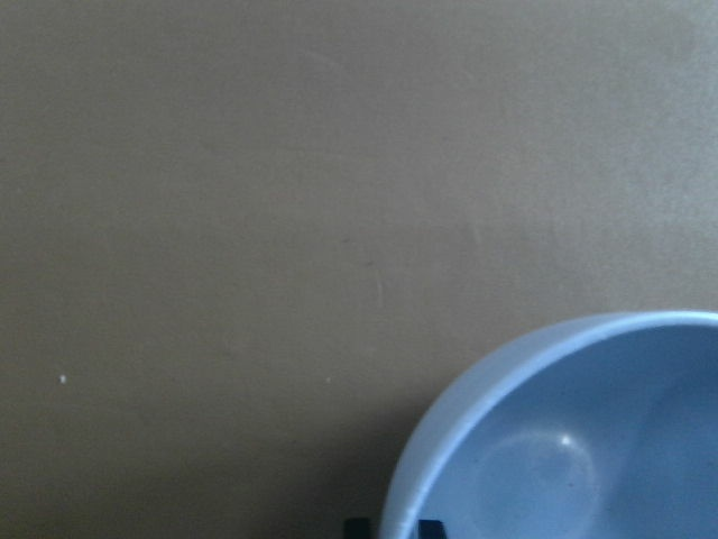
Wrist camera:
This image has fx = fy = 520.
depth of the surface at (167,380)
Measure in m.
0.166 m
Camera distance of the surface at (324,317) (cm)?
17.1 cm
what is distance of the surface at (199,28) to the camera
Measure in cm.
15.9 cm
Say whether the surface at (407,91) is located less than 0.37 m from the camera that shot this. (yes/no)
yes
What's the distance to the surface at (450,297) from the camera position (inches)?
6.9 in
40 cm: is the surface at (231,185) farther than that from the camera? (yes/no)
no
